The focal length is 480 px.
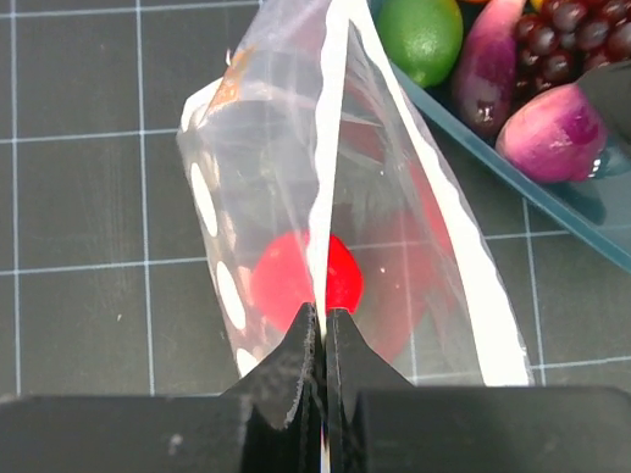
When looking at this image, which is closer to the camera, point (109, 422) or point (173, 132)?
point (109, 422)

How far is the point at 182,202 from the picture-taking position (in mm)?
394

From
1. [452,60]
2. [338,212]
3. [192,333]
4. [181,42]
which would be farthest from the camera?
[181,42]

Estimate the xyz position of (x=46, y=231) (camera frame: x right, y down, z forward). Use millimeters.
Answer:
(-215, -4, 391)

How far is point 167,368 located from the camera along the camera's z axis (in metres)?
0.376

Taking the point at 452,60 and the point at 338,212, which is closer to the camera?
the point at 338,212

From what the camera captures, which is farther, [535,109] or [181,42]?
[181,42]

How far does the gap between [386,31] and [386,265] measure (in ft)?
0.626

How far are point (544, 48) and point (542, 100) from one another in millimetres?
46

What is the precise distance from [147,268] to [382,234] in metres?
0.211

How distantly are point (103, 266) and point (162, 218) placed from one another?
60mm

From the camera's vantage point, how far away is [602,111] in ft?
0.796

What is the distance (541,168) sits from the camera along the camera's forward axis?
319mm

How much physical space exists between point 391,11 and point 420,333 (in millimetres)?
239

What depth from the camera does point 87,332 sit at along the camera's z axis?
38.1cm

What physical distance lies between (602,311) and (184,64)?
1.317ft

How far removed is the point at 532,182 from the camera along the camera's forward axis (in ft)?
1.044

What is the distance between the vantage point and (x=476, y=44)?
35.2 cm

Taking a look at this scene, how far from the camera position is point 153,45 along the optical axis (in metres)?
0.411

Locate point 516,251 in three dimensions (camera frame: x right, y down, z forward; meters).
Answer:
(0.165, 0.013, 0.386)

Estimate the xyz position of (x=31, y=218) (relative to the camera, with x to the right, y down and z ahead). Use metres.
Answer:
(-0.228, -0.014, 0.393)

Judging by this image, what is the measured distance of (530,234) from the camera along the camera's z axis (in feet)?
1.271

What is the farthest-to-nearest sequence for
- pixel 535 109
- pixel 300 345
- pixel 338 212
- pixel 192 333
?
pixel 192 333 > pixel 535 109 > pixel 338 212 > pixel 300 345
